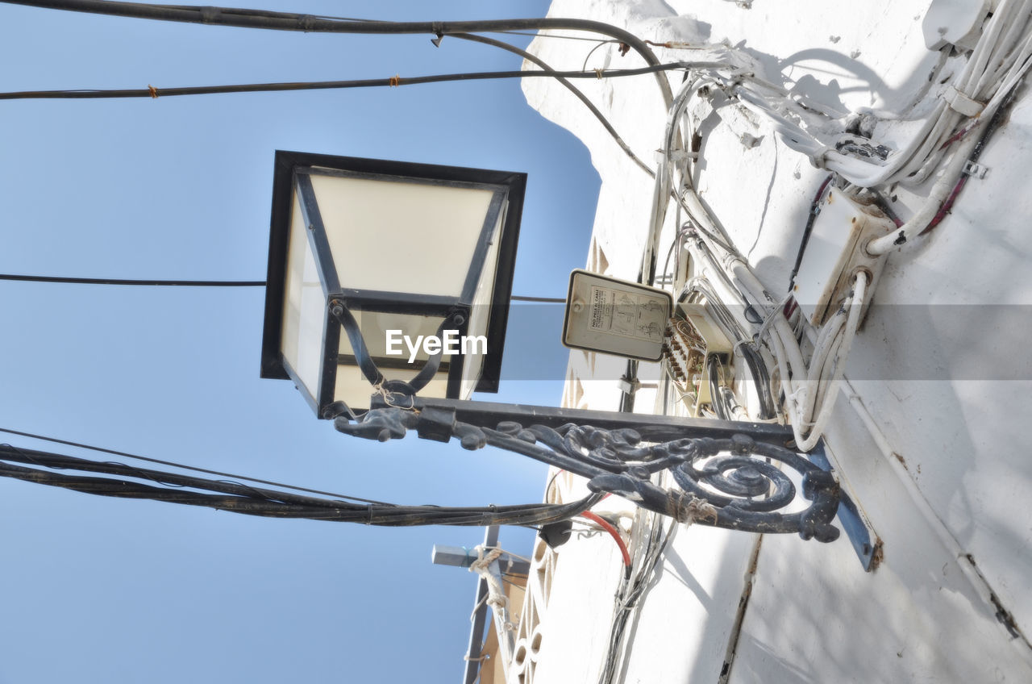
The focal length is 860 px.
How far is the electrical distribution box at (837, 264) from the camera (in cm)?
222.5
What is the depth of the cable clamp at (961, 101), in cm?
188.2
